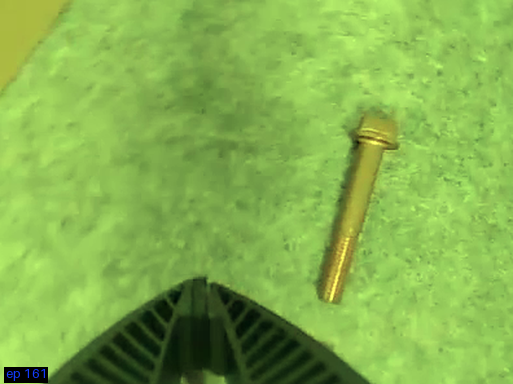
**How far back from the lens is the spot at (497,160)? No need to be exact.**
around 24cm

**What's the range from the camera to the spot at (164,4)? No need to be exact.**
around 25cm

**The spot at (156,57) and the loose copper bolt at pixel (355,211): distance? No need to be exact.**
around 11cm

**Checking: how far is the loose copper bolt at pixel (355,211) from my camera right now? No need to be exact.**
around 23cm

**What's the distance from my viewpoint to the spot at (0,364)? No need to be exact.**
around 23cm

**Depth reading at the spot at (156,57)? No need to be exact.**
around 25cm

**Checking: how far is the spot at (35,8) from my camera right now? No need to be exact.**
around 23cm

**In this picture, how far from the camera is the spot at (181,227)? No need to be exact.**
around 24cm

